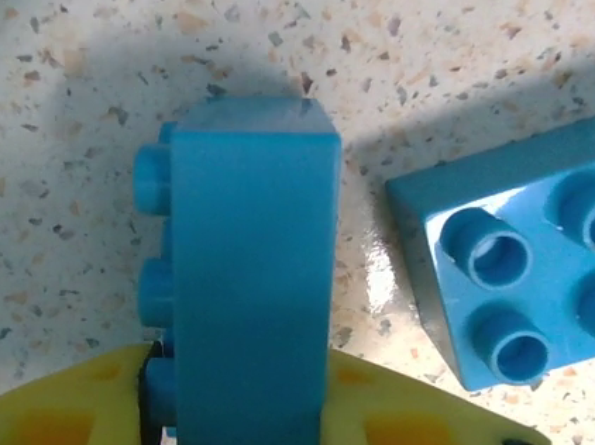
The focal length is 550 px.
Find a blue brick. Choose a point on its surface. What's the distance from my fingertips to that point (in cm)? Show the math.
Where the fingertips would meet: pixel (230, 378), depth ~ 9.3 cm
Blue brick: pixel (537, 240), depth ~ 7.9 cm
Forward = object depth - fingertip depth = 7.9 - 9.3 = -1.4 cm
Right of the fingertips ~ 4.5 cm
Down from the fingertips ~ -2.5 cm
Distance = sqrt(forward**2 + right**2 + down**2) = sqrt((-1.4)**2 + 4.5**2 + (-2.5)**2) = 5.3 cm
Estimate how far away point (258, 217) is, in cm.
6.4
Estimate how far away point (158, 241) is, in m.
0.100
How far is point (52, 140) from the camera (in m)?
0.096
